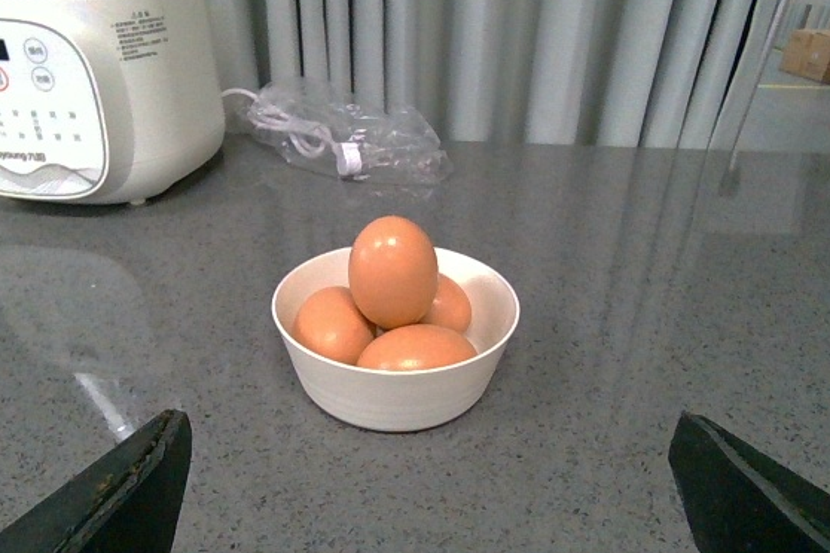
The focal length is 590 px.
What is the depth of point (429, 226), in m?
0.479
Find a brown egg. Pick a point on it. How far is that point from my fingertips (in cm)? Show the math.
Where the fingertips would meet: at (419, 430), depth ≈ 10.0 cm
Brown egg: at (393, 260), depth ≈ 26.4 cm
Forward = object depth − fingertip depth = 26.4 − 10.0 = 16.4 cm
Right of the fingertips ≈ 0.1 cm
Down from the fingertips ≈ -3.9 cm
Total distance = √(forward² + right² + down²) = √(16.4² + 0.1² + (-3.9)²) = 16.9 cm
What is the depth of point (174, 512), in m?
0.093
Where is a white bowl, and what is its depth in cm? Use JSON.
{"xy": [377, 400], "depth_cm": 25.2}
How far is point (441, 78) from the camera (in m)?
0.680
